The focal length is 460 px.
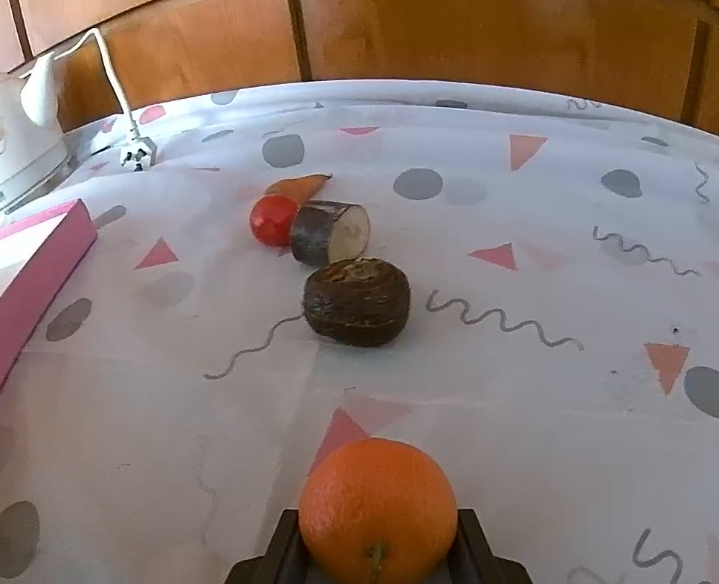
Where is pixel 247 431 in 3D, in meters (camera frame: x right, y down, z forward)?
(-0.039, 0.046, 0.147)

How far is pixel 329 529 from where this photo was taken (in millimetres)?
92

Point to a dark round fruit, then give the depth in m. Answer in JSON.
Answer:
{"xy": [358, 300], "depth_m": 0.171}

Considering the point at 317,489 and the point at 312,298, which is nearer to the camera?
the point at 317,489

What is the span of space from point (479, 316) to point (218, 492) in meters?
0.123

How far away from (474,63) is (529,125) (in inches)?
3.85

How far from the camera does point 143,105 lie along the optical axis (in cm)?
47.7

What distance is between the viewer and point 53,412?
15.9 centimetres

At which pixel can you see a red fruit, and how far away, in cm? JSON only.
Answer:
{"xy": [273, 220], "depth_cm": 23.1}

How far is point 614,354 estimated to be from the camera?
0.540ft

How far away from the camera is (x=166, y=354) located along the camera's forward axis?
18.0 centimetres

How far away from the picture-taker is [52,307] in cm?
21.8

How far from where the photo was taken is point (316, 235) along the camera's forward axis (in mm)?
206

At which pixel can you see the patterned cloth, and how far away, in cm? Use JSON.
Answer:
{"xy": [610, 326], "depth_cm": 17.7}

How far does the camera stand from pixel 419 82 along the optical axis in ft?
1.329

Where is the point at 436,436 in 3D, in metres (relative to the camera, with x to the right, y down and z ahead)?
(0.025, 0.046, 0.141)

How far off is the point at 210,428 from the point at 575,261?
187 millimetres

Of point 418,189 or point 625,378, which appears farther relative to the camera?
point 418,189

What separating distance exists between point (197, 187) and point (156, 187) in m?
0.037

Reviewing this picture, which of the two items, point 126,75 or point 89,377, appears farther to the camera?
point 126,75
